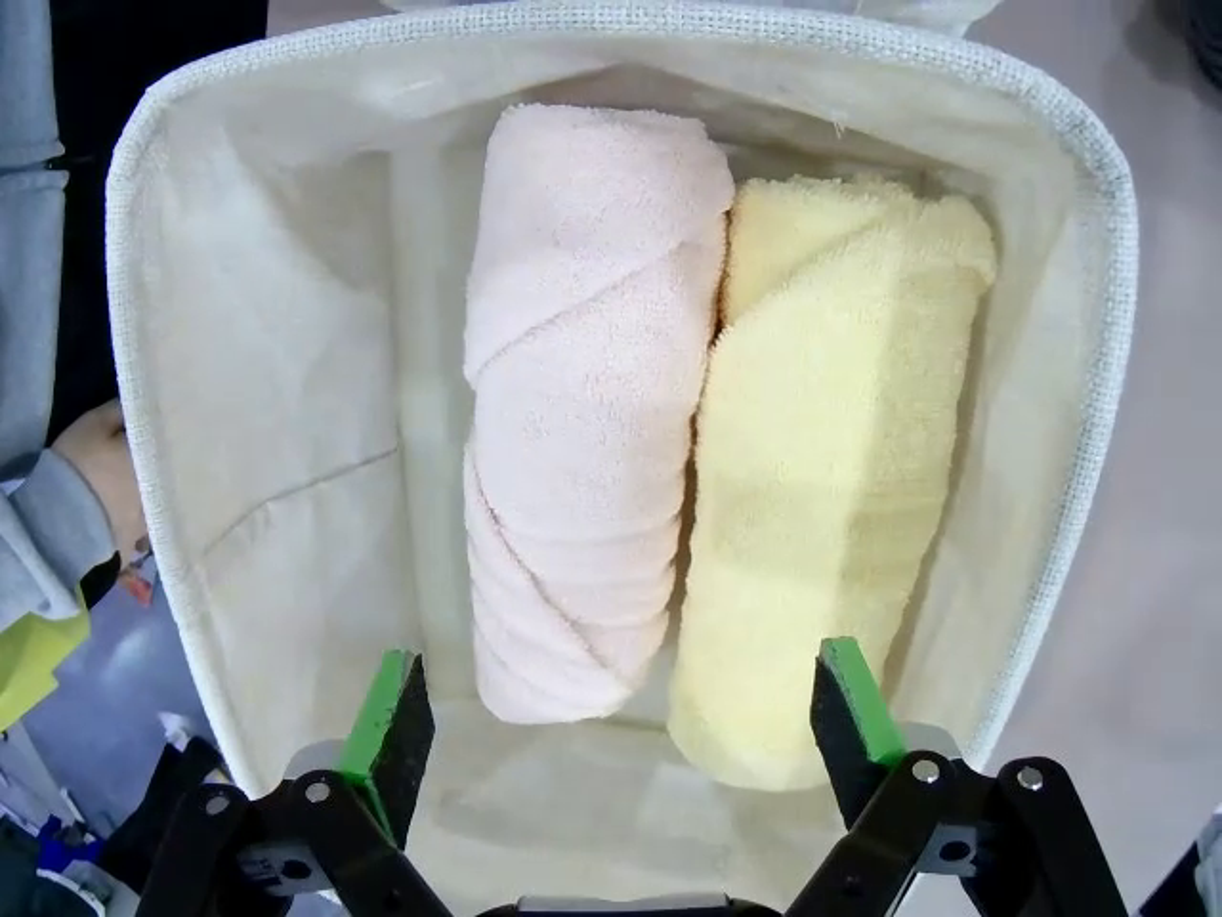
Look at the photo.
Query: How wide do my fingers need to spread to hold the pale pink towel located at <573, 419>? [centimeters] Answer in a sentence.
Result: The width across the pale pink towel located at <573, 419> works out to 6.5cm.
Query: Camera distance of the pale pink towel located at <573, 419>? [centimeters] Answer in a sentence.
Result: Seen from the camera, the pale pink towel located at <573, 419> lies at a depth of 19.4cm.
Query: What's the depth of the pale yellow towel located at <821, 476> in this frame? [centimeters] Answer in a sentence.
Result: In camera coordinates, the pale yellow towel located at <821, 476> has a depth of 18.9cm.
